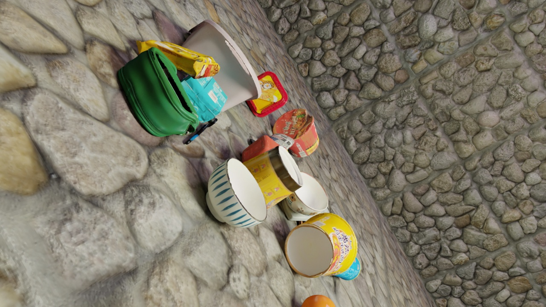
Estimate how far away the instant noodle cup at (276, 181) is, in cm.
77.3
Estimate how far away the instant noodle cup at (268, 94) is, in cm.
120.1
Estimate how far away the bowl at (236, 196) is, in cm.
64.3
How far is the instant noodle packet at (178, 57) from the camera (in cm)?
71.7
